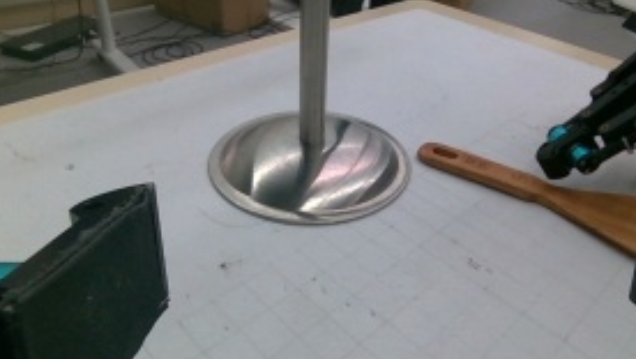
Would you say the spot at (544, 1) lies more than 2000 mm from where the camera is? Yes.
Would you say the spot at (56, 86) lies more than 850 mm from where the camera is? Yes.
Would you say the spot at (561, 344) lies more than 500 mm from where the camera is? No.
